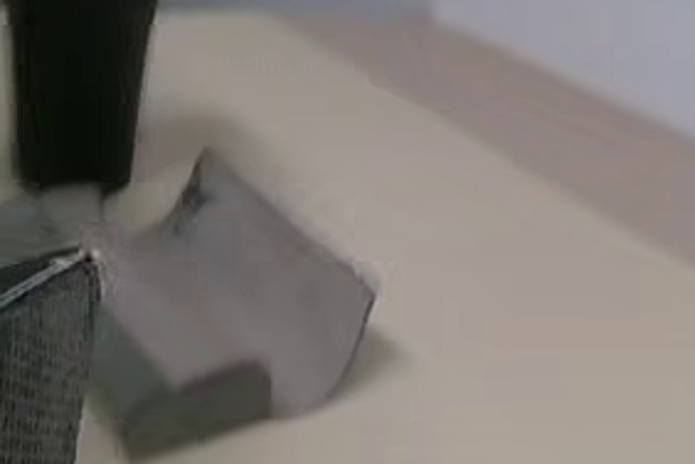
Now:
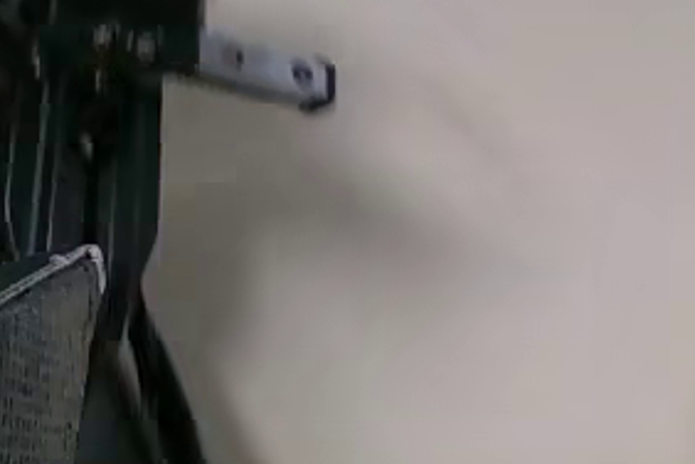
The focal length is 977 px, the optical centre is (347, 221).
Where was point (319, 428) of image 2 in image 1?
out of view
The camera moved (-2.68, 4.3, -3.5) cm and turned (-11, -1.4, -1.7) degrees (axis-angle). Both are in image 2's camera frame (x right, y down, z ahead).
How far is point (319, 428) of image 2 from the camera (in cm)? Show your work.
Same point in image 1: out of view, so can't triangulate
Depth ~ 26.3 cm
